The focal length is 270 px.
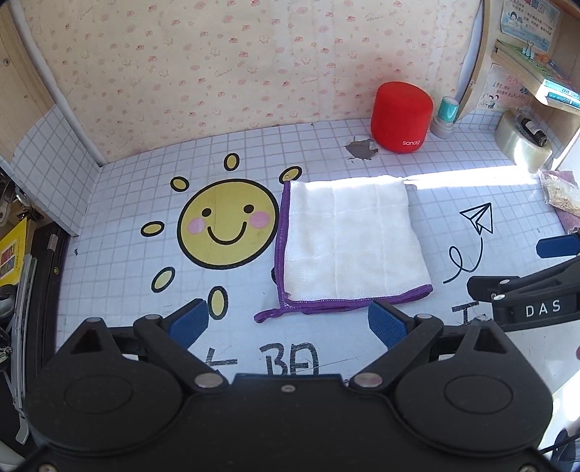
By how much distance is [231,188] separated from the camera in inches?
12.46

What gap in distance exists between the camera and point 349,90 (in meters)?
0.331

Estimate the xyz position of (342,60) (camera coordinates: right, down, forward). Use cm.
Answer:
(6.6, -22.0, 28.3)

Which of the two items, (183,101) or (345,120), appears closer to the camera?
(183,101)

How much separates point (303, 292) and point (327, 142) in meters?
0.217

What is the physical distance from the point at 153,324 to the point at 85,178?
0.375m

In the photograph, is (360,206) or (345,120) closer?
(360,206)

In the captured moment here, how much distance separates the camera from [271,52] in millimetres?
269

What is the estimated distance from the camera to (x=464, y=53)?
0.262m

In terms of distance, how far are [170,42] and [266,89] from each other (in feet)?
0.466

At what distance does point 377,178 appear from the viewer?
11.40 inches

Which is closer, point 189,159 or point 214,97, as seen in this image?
point 214,97

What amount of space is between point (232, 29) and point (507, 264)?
0.416 m

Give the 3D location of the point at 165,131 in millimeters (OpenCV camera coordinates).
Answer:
(-182, -153, 347)

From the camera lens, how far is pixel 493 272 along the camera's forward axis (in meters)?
0.241

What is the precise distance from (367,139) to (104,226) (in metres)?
0.380

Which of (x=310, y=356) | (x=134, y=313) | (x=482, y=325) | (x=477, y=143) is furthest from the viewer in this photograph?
(x=477, y=143)

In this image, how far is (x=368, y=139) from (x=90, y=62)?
0.387m

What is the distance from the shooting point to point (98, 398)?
0.041 m

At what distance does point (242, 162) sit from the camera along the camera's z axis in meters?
0.339

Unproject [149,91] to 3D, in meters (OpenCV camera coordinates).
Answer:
(-0.181, -0.188, 0.280)

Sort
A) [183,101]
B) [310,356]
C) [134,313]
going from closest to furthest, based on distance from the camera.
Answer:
[310,356] → [134,313] → [183,101]

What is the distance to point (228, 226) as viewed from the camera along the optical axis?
0.290 m
